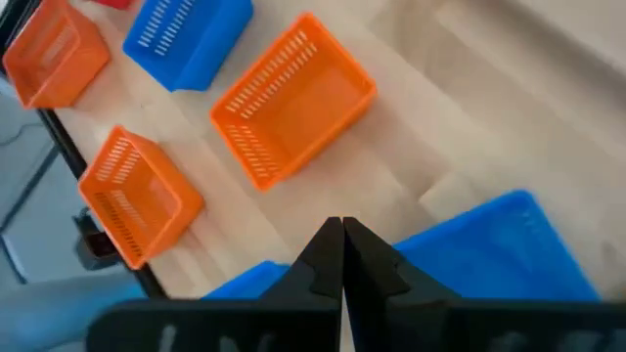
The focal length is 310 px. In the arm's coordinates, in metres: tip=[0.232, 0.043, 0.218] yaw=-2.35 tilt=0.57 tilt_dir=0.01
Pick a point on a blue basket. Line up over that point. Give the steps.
Blue basket: at (186, 30)
Spot straight below the gripper: (415, 199)
Gap right in the picture ≈ -0.302 m
Gap up in the picture ≈ 0.227 m
Picture right, in the arm's axes = (cos(yaw), sin(yaw)) = (cos(-2.35), sin(-2.35)) = (-0.703, -0.711)
Picture up, in the arm's axes = (-sin(yaw), cos(yaw)) = (0.711, -0.703)
Move = gap right × picture right + gap up × picture up = -0.302 × (-0.703, -0.711) + 0.227 × (0.711, -0.703) = (0.374, 0.055) m
New position = tip + move = (0.232, 0.043) + (0.374, 0.055) = (0.606, 0.098) m
Length of the move = √(0.374² + 0.055²) = 0.378 m
Already lined up (within 0.02 m)? 0.378 ≥ 0.02, so no
